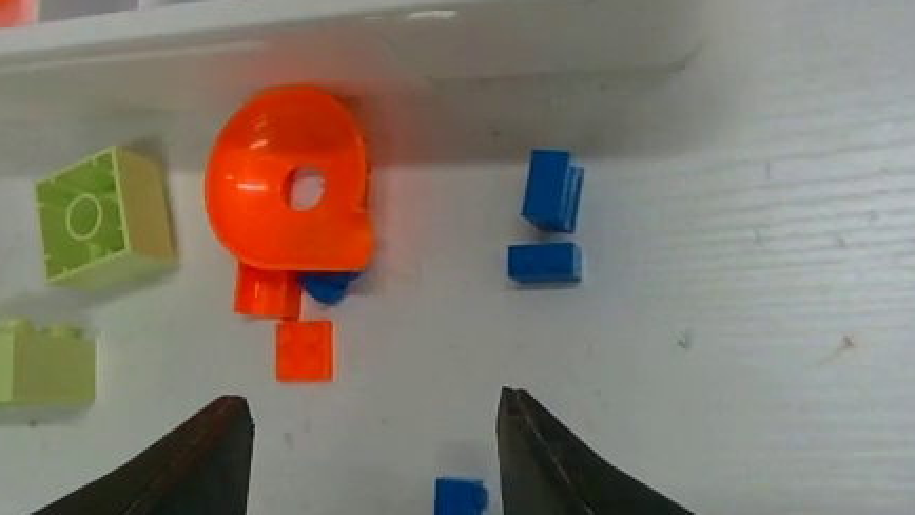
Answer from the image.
In the camera view, does sliding the orange disc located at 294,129 away from the green brick located at 100,207 mean moving it left or right? right
If this image loads line by line from the top down, which of the orange disc or the green brick located at 100,207 appears on screen first? the orange disc
For an observer opposite the camera and looking at it, does the green brick located at 100,207 appear to the right of the orange disc? yes
